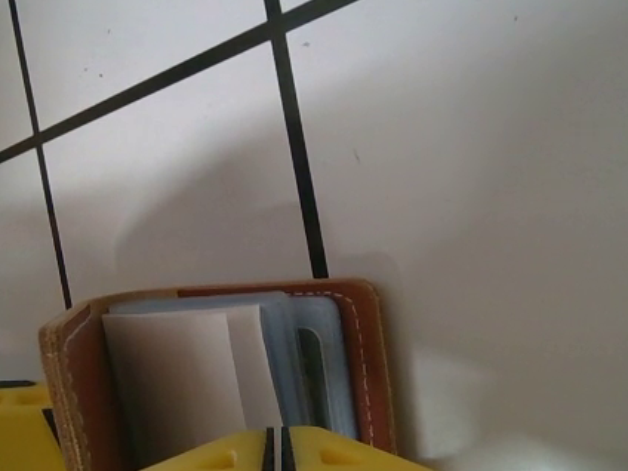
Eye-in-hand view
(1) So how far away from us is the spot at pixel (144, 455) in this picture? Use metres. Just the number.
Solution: 0.138
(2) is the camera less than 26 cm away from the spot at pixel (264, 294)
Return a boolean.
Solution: True
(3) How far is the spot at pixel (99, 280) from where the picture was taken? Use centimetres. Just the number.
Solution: 16.8
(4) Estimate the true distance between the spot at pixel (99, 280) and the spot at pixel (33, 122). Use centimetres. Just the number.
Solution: 5.6
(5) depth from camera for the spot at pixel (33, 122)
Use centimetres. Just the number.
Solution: 17.9
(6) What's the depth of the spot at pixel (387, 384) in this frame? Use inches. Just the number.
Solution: 4.5
